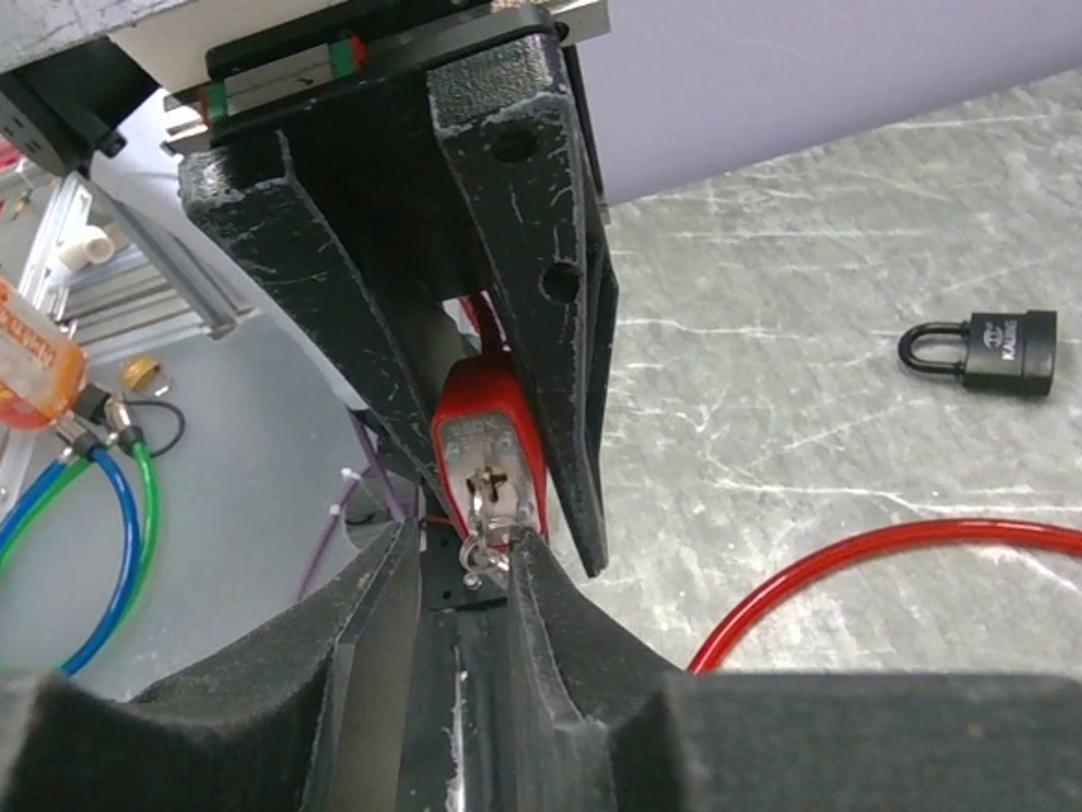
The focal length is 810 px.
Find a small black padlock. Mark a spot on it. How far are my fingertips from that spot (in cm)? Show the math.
Where the fingertips would meet: at (459, 542), depth ~ 14.9 cm
Small black padlock: at (1008, 366), depth ~ 49.6 cm
Forward = object depth - fingertip depth = 49.6 - 14.9 = 34.7 cm
Right of the fingertips ~ 32.8 cm
Down from the fingertips ~ -6.5 cm
Total distance = sqrt(forward**2 + right**2 + down**2) = sqrt(34.7**2 + 32.8**2 + (-6.5)**2) = 48.2 cm
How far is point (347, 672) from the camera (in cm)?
8.0
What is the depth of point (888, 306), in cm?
57.6
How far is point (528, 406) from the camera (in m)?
0.173
